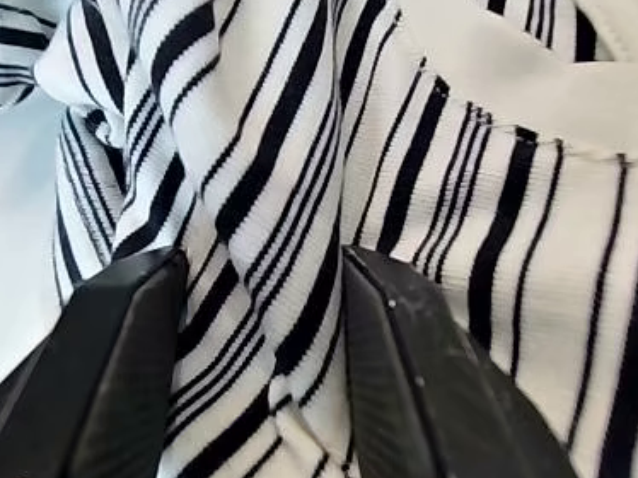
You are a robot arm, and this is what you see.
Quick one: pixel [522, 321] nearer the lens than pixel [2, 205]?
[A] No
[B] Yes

[B] Yes

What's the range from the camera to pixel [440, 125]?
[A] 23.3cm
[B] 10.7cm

[B] 10.7cm

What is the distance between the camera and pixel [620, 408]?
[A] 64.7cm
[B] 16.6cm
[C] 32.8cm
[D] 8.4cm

[D] 8.4cm

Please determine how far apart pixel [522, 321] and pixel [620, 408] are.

1.8cm

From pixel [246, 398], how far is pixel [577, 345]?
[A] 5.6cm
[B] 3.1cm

[A] 5.6cm

